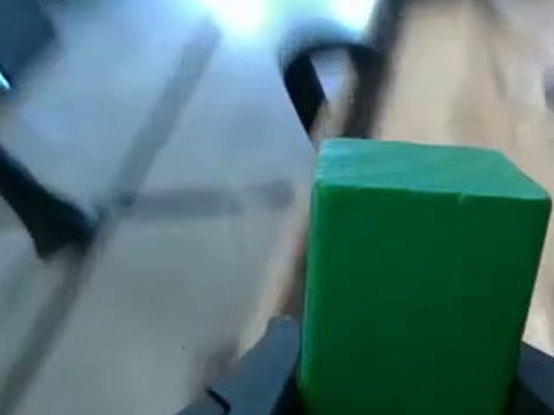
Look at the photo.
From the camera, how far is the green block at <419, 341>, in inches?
~2.8 inches.
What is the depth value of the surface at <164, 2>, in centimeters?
~336.7 centimeters.
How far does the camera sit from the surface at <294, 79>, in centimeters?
~52.6 centimeters.
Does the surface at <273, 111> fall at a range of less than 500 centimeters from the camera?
Yep.
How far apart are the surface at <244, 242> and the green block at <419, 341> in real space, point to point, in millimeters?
~1687 millimeters.
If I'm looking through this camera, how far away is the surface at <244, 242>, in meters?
~1.752 meters.
